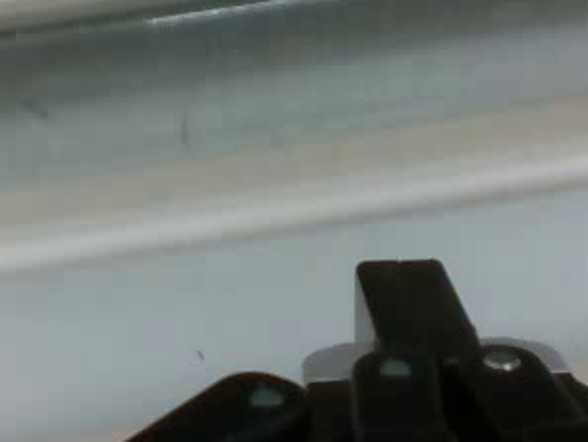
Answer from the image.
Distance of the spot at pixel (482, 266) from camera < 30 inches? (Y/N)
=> Y
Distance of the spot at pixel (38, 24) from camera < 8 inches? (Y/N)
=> N
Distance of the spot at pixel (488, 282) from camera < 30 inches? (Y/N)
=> Y
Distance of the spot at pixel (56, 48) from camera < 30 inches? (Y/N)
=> Y
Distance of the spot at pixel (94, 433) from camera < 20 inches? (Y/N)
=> Y
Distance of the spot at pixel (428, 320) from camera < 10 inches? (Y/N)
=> Y
